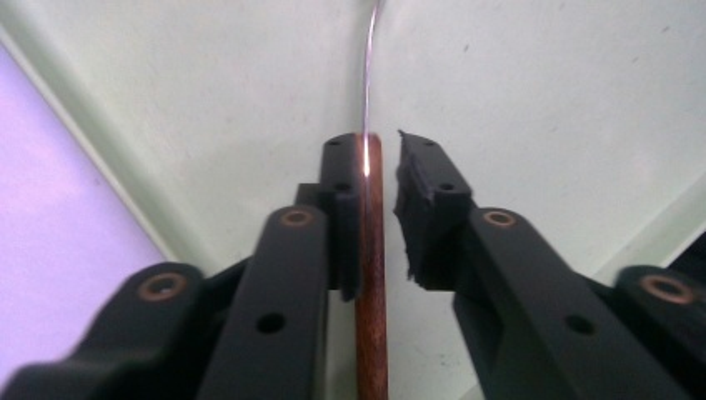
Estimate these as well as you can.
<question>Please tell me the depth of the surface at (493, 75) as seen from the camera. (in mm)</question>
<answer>The surface at (493, 75) sits about 145 millimeters away.</answer>
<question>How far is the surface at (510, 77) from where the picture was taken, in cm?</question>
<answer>Estimated at 15 centimeters.</answer>
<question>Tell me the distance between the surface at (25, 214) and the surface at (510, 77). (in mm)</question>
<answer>Around 178 millimeters.</answer>
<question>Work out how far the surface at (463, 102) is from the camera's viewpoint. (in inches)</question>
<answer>I'd say 6 inches.</answer>
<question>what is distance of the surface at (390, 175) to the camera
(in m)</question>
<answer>Close to 0.13 meters.</answer>
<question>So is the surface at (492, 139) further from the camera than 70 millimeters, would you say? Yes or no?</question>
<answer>Yes.</answer>
